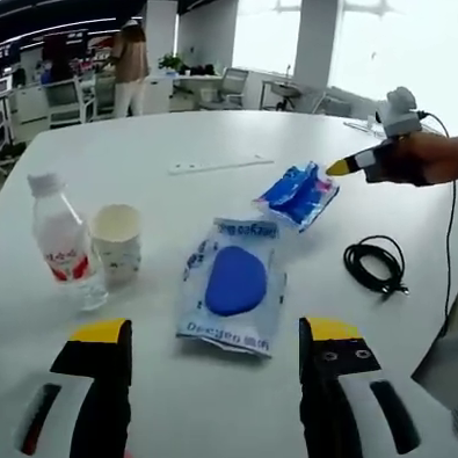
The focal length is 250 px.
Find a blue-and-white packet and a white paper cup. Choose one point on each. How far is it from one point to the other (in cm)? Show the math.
Blue-and-white packet: at (248, 332), depth ≈ 24.0 cm
White paper cup: at (117, 241), depth ≈ 24.4 cm
Offset across the image ≈ 17.0 cm
Depth offset = 24.4 - 24.0 = 0.4 cm
Straight-line distance = √(offset across the image² + depth offset²) = √(17.0² + 0.4²) = 17.0 cm
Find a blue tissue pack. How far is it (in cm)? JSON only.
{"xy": [299, 195], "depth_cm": 35.1}
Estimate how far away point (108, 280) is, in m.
0.288
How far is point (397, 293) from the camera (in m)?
0.289
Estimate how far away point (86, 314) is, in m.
0.241
